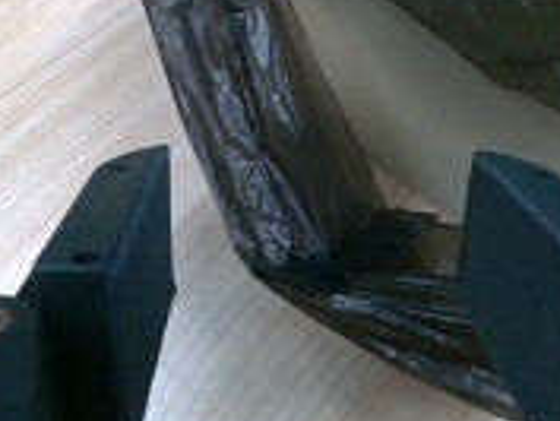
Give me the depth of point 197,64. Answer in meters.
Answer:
Approximately 0.171 m.
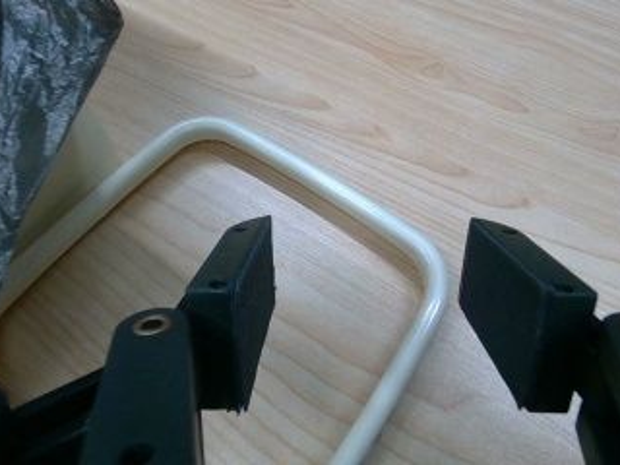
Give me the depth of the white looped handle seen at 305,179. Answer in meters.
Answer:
Approximately 0.207 m.
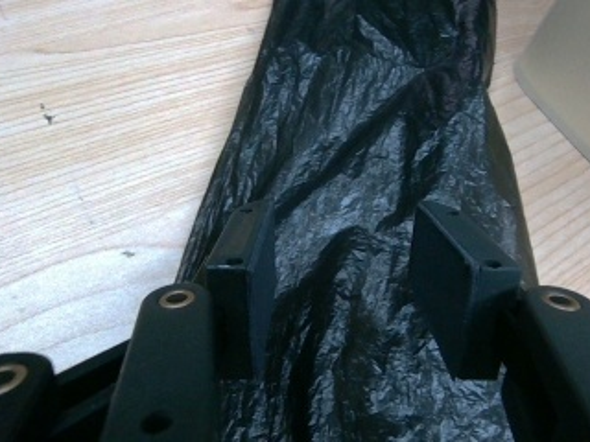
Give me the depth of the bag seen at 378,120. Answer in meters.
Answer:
Approximately 0.159 m.
